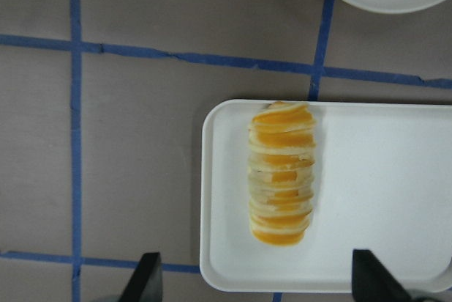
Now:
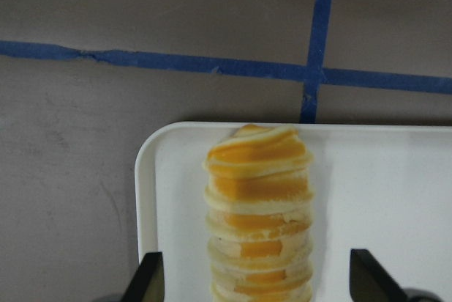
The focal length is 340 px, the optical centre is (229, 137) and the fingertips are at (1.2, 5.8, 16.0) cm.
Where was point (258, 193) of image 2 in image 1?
[284, 142]
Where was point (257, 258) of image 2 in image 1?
[281, 182]
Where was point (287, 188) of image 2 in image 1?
[302, 139]
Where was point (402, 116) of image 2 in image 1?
[372, 97]
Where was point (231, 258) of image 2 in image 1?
[265, 182]
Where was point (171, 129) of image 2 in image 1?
[227, 104]
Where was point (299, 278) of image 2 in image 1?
[306, 195]
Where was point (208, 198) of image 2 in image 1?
[251, 146]
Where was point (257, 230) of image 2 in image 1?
[283, 164]
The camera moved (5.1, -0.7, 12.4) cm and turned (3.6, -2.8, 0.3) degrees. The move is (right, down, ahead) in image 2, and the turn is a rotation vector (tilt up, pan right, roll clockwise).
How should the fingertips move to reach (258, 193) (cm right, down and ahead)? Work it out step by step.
Same point in image 1: (284, 142)
Lens distortion: small
Corrected for the turn = (284, 142) rotated by (-3.6, 2.8, -0.3) degrees = (301, 163)
Shift in x = 301 - 258 = 43 px
Pixels from centre = 301 - 229 = 72 px
Depth = (focal length · move right - pixels from centre · move ahead) / shift = (340 · 5.1 - 72 · 12.4) / 43 = (1734 - 892.8) / 43 = 841.2 / 43 = 19.6 cm
Right of the camera = (x - centre x) · depth / focal length = (258 - 229) · 19.6 / 340 = 1.7 cm
Down from the camera = (y - centre y) · depth / focal length = (193 - 137) · 19.6 / 340 = 3.2 cm
From the fingertips = (right, down, depth) - fingertips = (1.7, 3.2, 19.6) - (1.2, 5.8, 16.0) = (0.5, -2.6, 3.6) cm
Between the fingers? no
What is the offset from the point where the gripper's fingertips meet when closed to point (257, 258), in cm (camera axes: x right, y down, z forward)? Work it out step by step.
Same point in image 1: (281, 182)
Lens distortion: small
Corrected for the turn = (281, 182) rotated by (-3.6, 2.8, -0.3) degrees = (299, 204)
Shift in y = 204 - 258 = -54 px
Pixels from centre = 204 - 137 = 67 px
Depth = (focal length · move down - pixels from centre · move ahead) / shift = (340 · (-0.7) - 67 · 12.4) / (-54) = (-238 - 830.8) / (-54) = -1068.8 / (-54) = 19.8 cm
Right of the camera = (x - centre x) · depth / focal length = (257 - 229) · 19.8 / 340 = 1.6 cm
Down from the camera = (y - centre y) · depth / focal length = (258 - 137) · 19.8 / 340 = 7.0 cm
From the fingertips = (right, down, depth) - fingertips = (1.6, 7.0, 19.8) - (1.2, 5.8, 16.0) = (0.4, 1.2, 3.8) cm
Between the fingers? no
